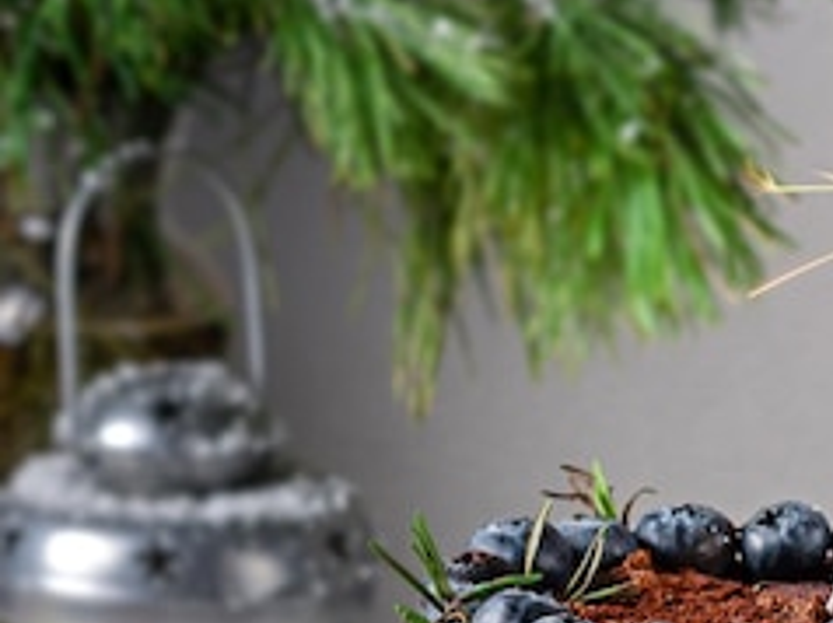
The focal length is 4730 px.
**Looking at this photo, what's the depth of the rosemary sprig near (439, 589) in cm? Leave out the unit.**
81.6

